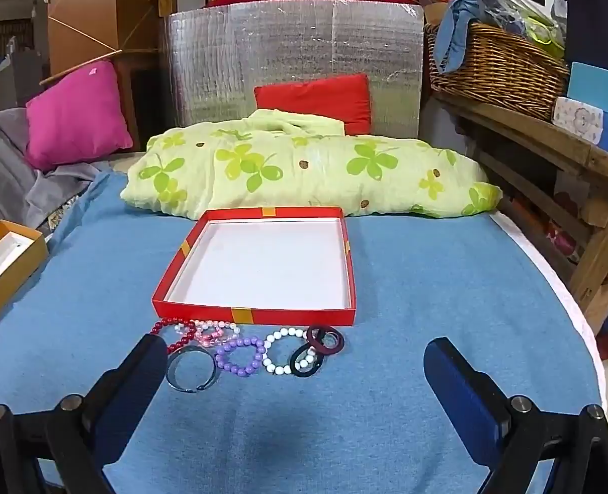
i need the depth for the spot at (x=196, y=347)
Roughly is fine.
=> 34 centimetres, roughly.
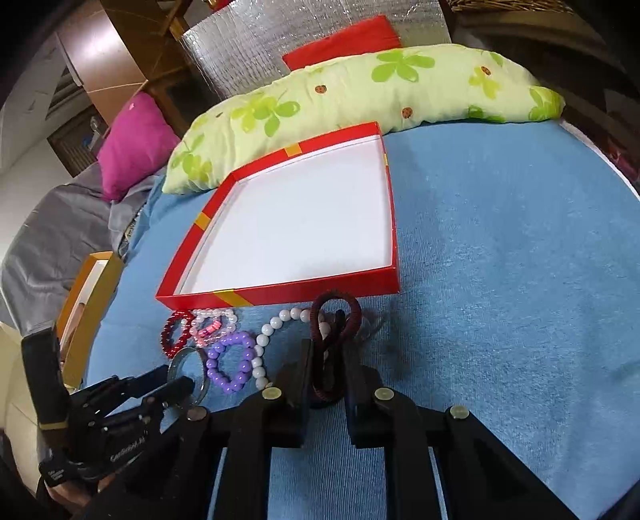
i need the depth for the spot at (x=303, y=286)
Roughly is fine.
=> 17 centimetres, roughly.
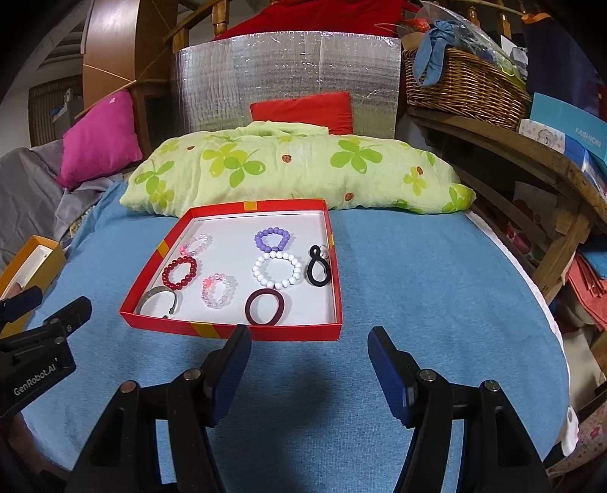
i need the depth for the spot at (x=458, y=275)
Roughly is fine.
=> 30 centimetres, roughly.
